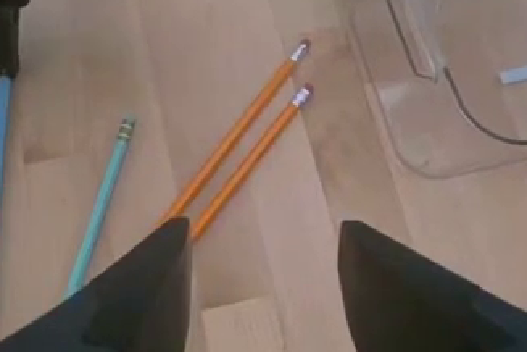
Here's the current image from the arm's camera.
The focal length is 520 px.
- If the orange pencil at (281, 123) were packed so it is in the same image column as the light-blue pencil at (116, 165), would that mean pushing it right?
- No
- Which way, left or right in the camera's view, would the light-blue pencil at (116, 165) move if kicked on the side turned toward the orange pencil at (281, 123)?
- Left
